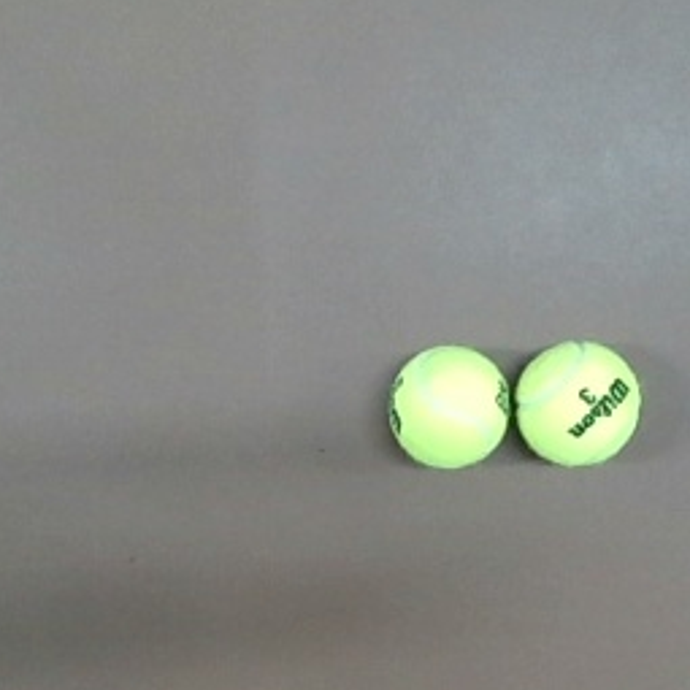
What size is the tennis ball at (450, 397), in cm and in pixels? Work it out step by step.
True size ≈ 6.4 cm
Opposite edges: (450, 347), (450, 466)
Apparent size = 466 - 347 = 119 px
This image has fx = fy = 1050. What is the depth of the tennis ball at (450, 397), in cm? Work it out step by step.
Depth = focal length × true size / apparent size = 1050 × 6.4 / 119 = 56.5 cm
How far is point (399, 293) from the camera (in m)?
0.608
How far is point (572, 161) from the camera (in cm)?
59.2
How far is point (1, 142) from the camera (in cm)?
60.0
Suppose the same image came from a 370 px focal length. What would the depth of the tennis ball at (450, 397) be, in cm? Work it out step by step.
Depth = focal length × true size / apparent size = 370 × 6.4 / 119 = 19.9 cm
